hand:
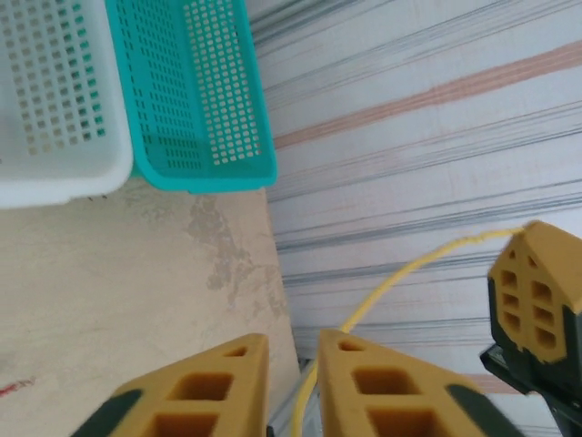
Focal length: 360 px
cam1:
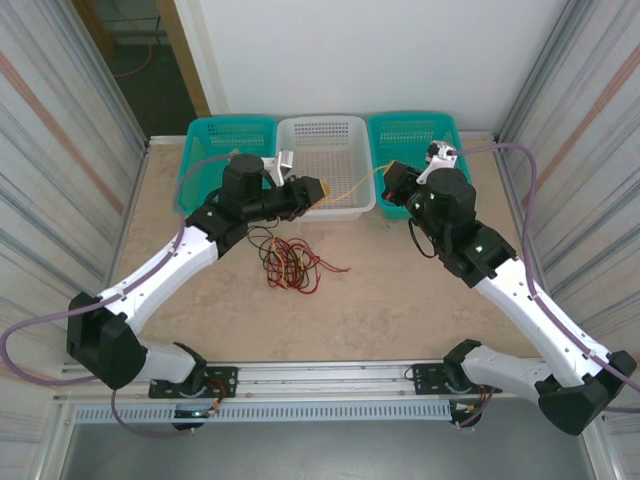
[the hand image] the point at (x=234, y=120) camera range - 53.6 cm
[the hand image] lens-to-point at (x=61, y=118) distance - 29.5 cm
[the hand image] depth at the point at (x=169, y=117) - 49.0 cm
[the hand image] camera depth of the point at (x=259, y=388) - 7.1 cm
